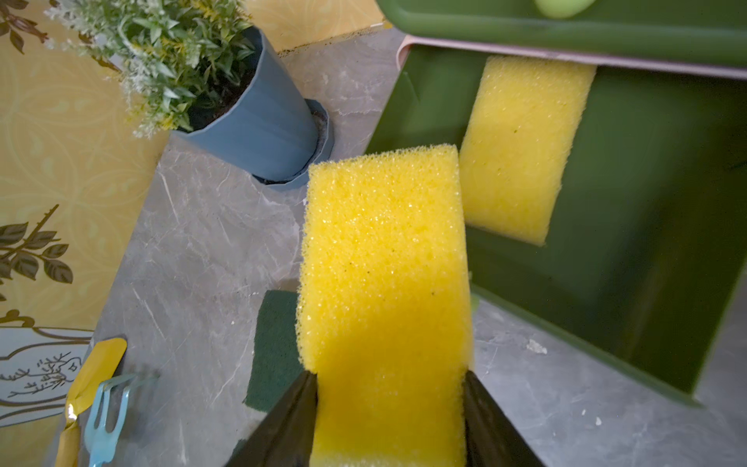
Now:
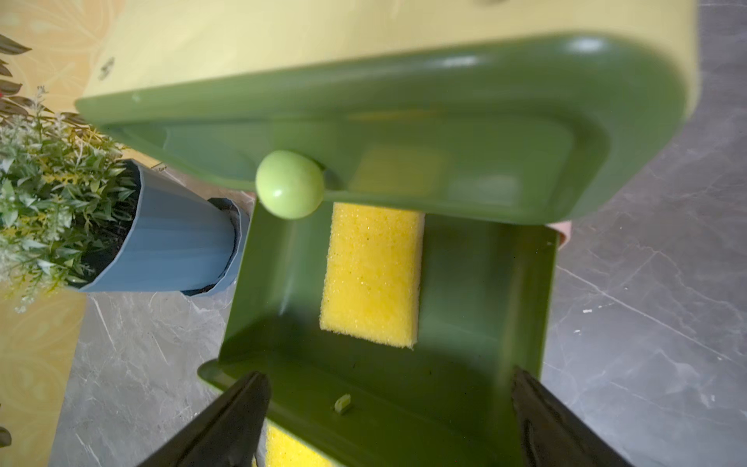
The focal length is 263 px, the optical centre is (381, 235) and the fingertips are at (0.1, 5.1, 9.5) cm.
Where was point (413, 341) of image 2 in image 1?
[547, 241]
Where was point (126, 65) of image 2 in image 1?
out of view
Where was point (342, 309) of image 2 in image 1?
[472, 193]
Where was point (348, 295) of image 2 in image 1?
[482, 181]
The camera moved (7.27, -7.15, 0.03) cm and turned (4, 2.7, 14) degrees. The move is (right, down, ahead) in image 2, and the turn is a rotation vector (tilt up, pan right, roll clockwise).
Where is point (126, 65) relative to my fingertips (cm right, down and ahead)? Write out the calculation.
Match in image 1: out of view, so can't triangulate
Depth ≈ 9.9 cm
Right of the camera ≈ -9.7 cm
Down from the camera ≈ -6.0 cm
Offset = (right, down, depth) - fingertips = (-9.7, -6.0, 9.9) - (0.1, 5.1, 9.5) = (-9.8, -11.1, 0.4) cm
Would the fingertips close on that exact spot? no
